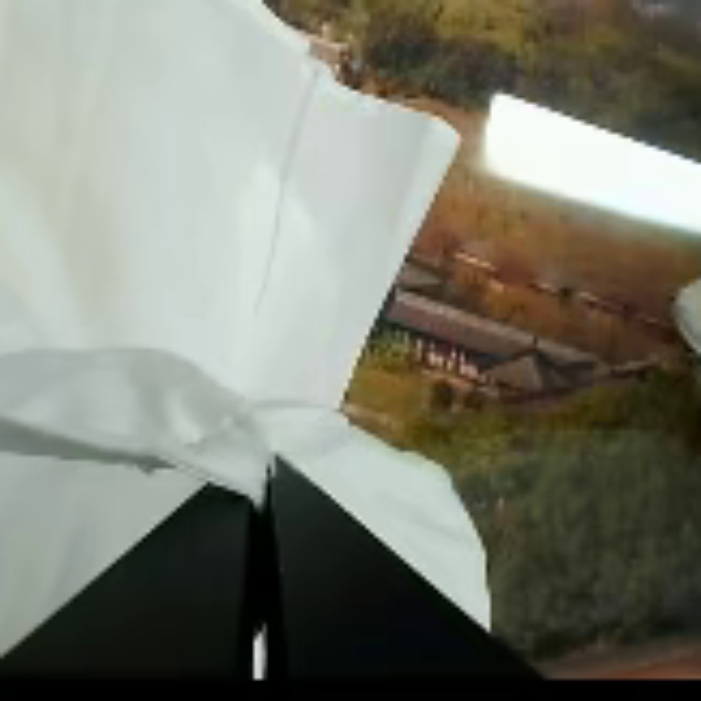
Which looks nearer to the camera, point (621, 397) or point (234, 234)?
point (234, 234)

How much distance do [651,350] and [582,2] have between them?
0.179 meters

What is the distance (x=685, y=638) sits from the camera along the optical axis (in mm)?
572

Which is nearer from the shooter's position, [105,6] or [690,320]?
[105,6]

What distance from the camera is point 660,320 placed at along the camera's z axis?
0.537 m

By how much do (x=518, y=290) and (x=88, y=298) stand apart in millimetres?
218

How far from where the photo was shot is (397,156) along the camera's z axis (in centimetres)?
42.2

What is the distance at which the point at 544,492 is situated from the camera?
499 millimetres

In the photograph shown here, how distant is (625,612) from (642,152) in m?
0.241

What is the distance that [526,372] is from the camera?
0.486 metres

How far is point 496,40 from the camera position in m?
0.460

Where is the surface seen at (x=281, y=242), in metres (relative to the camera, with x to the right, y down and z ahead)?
(-0.028, -0.043, 0.394)

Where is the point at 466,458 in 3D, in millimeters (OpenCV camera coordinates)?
(54, 51, 468)

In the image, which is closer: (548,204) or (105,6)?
(105,6)

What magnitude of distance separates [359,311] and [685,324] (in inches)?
8.36

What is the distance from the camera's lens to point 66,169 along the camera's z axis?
0.339 m

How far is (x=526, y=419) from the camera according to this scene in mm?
489

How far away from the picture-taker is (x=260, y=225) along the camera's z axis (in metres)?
0.387

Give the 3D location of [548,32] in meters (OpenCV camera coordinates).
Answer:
(0.092, -0.149, 0.478)

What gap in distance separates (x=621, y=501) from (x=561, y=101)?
0.682ft

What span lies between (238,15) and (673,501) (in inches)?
13.85
